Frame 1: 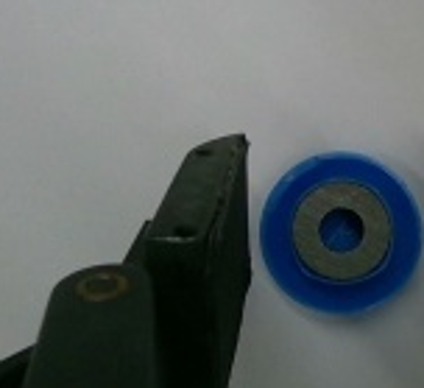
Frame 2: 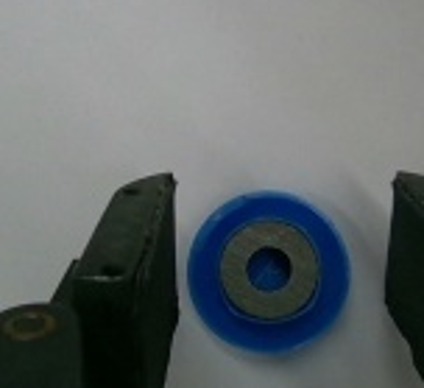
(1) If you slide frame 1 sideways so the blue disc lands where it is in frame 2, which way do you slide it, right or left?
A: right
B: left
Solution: B
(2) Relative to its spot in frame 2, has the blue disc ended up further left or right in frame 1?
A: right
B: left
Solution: A
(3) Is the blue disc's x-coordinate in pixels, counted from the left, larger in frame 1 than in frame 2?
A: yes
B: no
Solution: A
